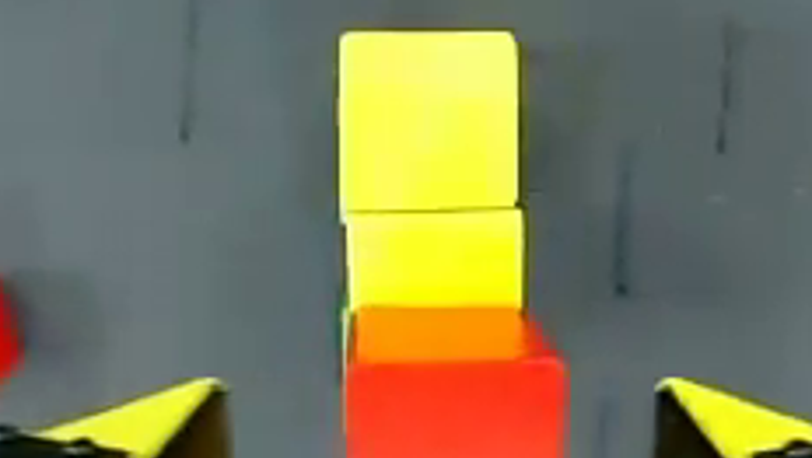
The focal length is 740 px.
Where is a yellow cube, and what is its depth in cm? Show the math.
Pixel: (425, 99)
Edge pixels: (428, 33), (428, 211)
Span in pixels = 211 - 33 = 178 px
Physical span: about 3.0 cm
Depth = focal length * physical span / span in pixels = 740 * 3.0 / 178 = 12.5 cm
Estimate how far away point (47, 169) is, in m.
0.197
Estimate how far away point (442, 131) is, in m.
0.124
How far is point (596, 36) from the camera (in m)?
0.215
